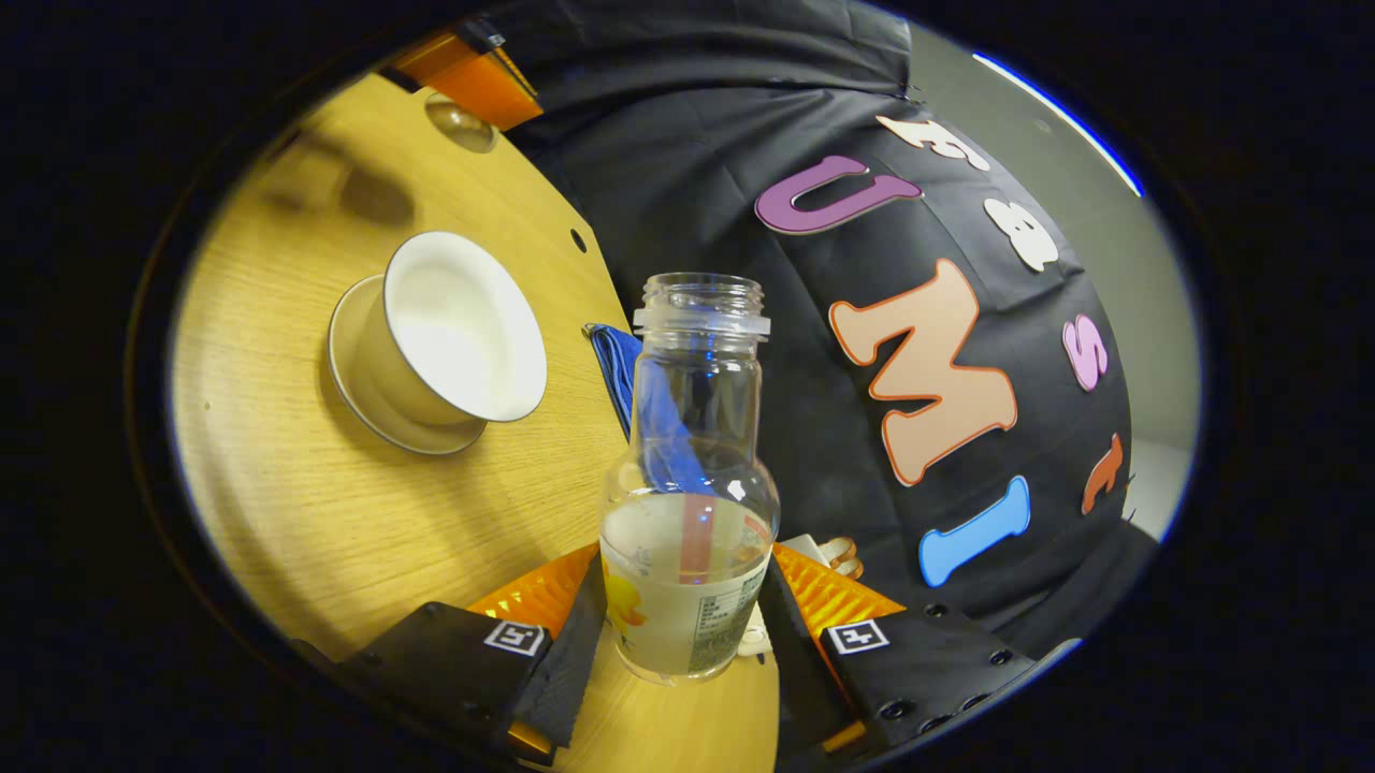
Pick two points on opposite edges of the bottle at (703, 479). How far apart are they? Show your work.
Real size ≈ 5.3 cm
Edge pixels: (608, 473), (774, 485)
Size in the image = √((774 − 608)² + (485 − 473)²) = 166 px
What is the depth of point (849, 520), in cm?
51.0
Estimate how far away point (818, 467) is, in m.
0.535
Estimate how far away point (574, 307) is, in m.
0.425
